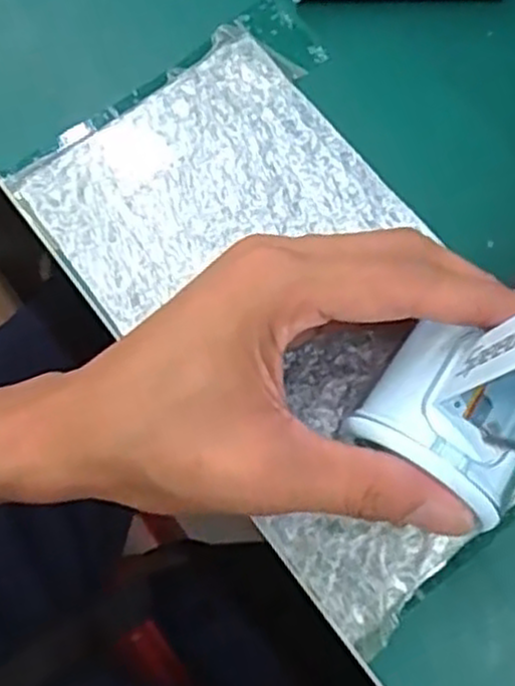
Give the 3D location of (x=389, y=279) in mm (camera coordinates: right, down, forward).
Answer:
(40, -19, 230)

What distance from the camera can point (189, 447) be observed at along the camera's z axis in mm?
236

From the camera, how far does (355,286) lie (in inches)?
9.10

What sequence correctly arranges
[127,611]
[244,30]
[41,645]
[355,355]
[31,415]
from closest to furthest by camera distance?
[31,415] < [355,355] < [244,30] < [41,645] < [127,611]

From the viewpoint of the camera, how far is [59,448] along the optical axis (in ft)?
0.84

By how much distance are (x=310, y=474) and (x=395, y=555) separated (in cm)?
7.0

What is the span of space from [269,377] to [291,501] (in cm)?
3.7

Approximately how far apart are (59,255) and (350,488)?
0.16 m

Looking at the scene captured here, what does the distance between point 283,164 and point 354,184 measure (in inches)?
1.24

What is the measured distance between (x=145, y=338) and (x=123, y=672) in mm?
280

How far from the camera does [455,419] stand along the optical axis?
240mm

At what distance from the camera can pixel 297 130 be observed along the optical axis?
12.81 inches

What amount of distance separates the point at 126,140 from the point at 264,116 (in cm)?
6.0

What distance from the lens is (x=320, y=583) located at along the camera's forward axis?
28.8cm

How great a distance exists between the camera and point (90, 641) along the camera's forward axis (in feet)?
1.54

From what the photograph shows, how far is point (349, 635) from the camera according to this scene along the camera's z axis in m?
0.28

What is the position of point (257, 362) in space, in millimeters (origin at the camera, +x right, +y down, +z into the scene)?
(0, 5, 237)

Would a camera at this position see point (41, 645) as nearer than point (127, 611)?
Yes

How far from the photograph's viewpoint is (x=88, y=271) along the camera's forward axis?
0.32m

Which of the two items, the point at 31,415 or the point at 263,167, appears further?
the point at 263,167

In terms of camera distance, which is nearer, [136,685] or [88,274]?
[88,274]

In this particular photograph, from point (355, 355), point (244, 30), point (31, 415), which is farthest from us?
point (244, 30)

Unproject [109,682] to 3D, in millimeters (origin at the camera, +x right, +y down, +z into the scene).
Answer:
(-78, 180, 459)
